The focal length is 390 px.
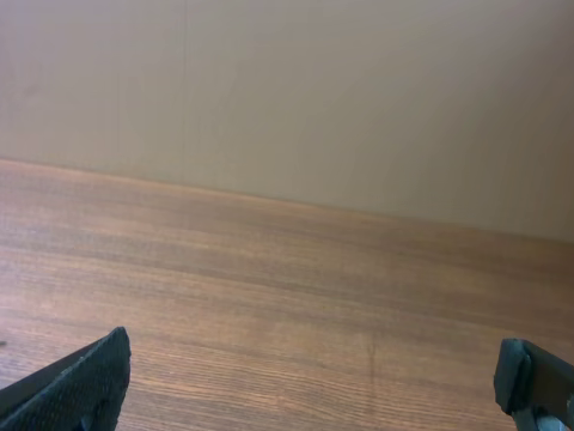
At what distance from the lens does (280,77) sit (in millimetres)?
561

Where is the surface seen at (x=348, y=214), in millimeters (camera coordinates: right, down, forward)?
(99, -1, 611)

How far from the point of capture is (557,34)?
0.49 m

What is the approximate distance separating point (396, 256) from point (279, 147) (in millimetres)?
244

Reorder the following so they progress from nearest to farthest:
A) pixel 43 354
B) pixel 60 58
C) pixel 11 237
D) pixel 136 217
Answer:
1. pixel 43 354
2. pixel 11 237
3. pixel 136 217
4. pixel 60 58

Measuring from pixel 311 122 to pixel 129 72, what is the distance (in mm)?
275

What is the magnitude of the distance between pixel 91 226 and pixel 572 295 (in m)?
0.62

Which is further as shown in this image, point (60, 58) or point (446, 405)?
point (60, 58)

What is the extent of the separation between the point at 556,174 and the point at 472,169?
0.431ft

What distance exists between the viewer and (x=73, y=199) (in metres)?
0.56

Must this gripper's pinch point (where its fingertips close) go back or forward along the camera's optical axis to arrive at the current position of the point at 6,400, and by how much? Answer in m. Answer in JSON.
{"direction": "back", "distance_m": 0.030}

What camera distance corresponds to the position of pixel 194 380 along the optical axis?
1.013ft

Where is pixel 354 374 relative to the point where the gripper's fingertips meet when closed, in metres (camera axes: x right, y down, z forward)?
(0.050, 0.100, 0.231)

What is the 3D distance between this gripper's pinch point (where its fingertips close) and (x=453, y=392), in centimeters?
28.2

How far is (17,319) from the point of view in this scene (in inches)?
13.80

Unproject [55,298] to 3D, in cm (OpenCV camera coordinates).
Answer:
(-21.4, 7.7, 37.8)

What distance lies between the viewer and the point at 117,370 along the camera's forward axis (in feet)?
0.30

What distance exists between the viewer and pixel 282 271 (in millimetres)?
455

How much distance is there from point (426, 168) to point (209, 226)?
33.8 cm

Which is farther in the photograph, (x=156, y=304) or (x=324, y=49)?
(x=324, y=49)

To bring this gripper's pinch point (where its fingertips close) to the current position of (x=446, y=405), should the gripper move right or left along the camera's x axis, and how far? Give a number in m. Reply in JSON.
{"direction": "right", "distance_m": 0.122}

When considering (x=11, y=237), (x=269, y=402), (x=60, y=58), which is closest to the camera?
(x=269, y=402)

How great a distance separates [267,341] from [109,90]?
1.509 feet

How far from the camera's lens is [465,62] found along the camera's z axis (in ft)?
1.71

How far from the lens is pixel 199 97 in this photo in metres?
0.59

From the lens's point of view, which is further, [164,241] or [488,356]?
[164,241]

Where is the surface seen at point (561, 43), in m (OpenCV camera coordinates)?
(0.376, -0.236, 0.496)
